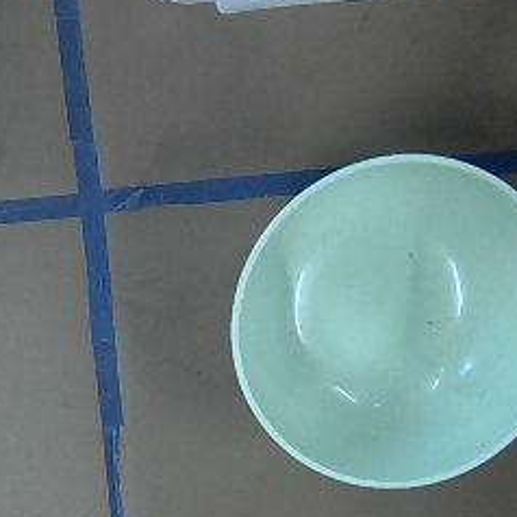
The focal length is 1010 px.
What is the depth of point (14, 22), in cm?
42.2
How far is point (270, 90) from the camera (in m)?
0.432
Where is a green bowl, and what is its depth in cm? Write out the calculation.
Pixel: (402, 316)
Opposite edges: (312, 188), (490, 456)
Apparent size = √((490 - 312)² + (456 - 188)²) = 322 px
Real size ≈ 13.2 cm
Depth = focal length × real size / apparent size = 1010 × 13.2 / 322 = 41.4 cm
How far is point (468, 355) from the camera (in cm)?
44.5
